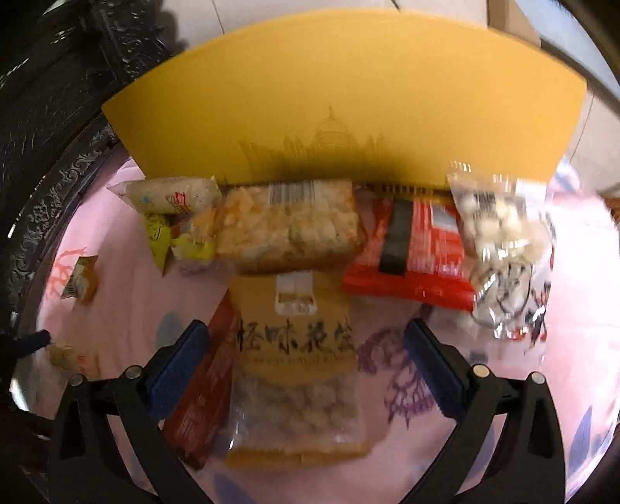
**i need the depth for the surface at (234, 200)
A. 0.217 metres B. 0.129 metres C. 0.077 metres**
B

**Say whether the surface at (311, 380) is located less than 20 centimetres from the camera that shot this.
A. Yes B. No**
A

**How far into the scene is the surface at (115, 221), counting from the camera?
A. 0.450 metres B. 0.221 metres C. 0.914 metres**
B

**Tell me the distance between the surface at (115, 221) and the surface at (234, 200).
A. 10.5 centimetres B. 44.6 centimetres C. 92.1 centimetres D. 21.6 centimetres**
D

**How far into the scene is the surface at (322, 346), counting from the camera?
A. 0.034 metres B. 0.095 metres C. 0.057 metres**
B

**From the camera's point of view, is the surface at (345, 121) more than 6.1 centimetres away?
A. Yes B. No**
A

